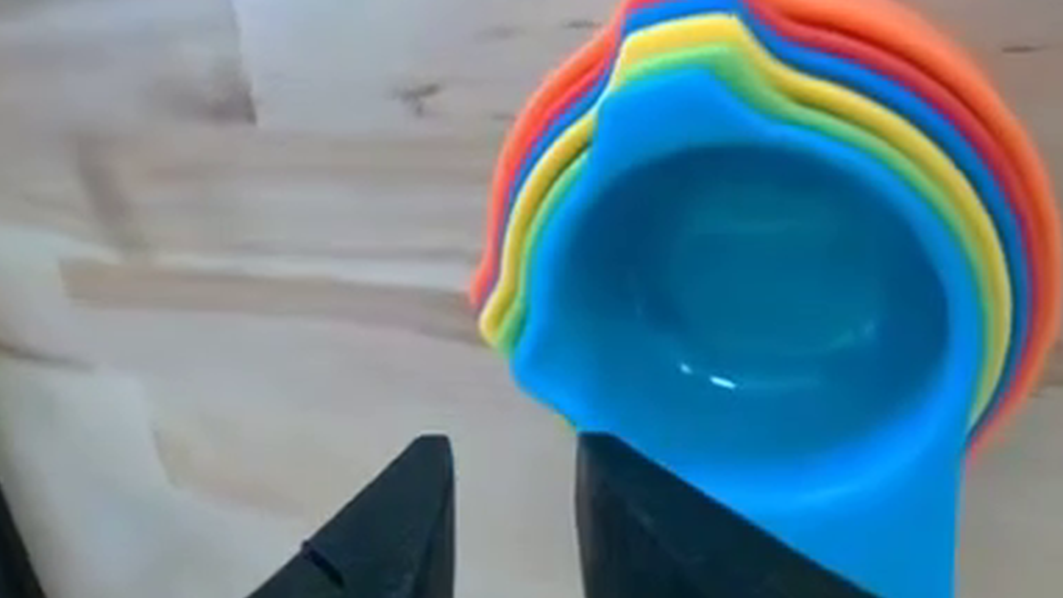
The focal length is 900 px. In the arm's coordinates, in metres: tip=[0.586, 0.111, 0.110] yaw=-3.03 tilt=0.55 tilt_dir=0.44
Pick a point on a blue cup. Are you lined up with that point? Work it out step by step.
Blue cup: pixel (749, 337)
Where the gripper would land: (654, 305)
Offset right in the picture ≈ 0.014 m
Offset up in the picture ≈ -0.005 m
Picture right, in the arm's axes = (cos(yaw), sin(yaw)) = (cos(-3.03), sin(-3.03)) = (-0.994, -0.111)
Picture up, in the arm's axes = (-sin(yaw), cos(yaw)) = (0.111, -0.994)
Move = offset right × picture right + offset up × picture up = 0.014 × (-0.994, -0.111) + (-0.005) × (0.111, -0.994) = (-0.014, 0.003) m
New position = tip + move = (0.586, 0.111) + (-0.014, 0.003) = (0.572, 0.114) m
Length of the move = √((-0.014)² + 0.003²) = 0.014 m
Lined up (within 0.02 m)? 0.014 < 0.02, so yes
